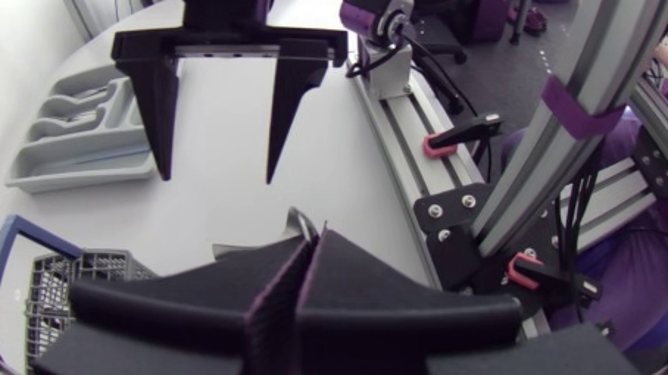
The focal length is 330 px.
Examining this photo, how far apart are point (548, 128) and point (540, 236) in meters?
0.21

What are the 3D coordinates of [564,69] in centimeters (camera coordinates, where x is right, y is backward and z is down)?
(10.4, -11.7, -5.0)

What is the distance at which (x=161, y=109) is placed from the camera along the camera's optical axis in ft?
0.60

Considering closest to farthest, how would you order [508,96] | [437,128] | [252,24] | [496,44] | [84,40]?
[252,24], [437,128], [84,40], [508,96], [496,44]

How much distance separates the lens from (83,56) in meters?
0.67

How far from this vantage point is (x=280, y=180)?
0.42 metres

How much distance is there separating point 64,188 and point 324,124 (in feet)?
1.51

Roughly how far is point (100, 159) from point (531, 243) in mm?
627

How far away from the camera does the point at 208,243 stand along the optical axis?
381 mm

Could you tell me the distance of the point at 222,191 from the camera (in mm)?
417

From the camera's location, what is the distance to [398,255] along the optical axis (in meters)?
0.36

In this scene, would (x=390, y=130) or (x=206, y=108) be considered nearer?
(x=390, y=130)

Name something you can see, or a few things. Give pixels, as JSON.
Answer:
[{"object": "basket", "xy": [69, 296]}]

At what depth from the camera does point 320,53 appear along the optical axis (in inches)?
7.46

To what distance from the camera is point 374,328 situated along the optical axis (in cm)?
3.8

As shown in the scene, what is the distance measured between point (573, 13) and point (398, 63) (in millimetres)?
2600

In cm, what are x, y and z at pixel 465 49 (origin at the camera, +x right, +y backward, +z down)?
(73.2, -162.2, -74.7)

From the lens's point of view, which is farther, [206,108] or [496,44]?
[496,44]
